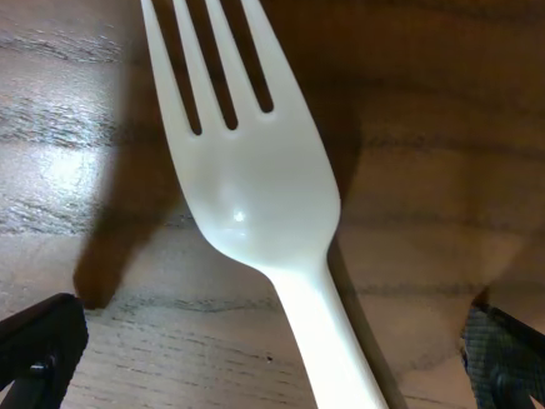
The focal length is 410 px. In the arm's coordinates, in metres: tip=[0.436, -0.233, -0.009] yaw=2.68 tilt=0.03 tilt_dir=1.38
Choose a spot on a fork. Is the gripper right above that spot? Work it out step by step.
Fork: pixel (254, 171)
Going straight down, the gripper lands at: (270, 320)
Offset right in the picture ≈ -0.003 m
Offset up in the picture ≈ 0.044 m
Picture right, in the arm's axes = (cos(yaw), sin(yaw)) = (cos(2.68), sin(2.68)) = (-0.895, 0.445)
Picture up, in the arm's axes = (-sin(yaw), cos(yaw)) = (-0.445, -0.895)
Move = offset right × picture right + offset up × picture up = -0.003 × (-0.895, 0.445) + 0.044 × (-0.445, -0.895) = (-0.017, -0.041) m
Target = tip + move = (0.436, -0.233) + (-0.017, -0.041) = (0.419, -0.274) m
Length of the move = √((-0.017)² + (-0.041)²) = 0.044 m
Lined up (within 0.02 m)? 0.044 ≥ 0.02, so no
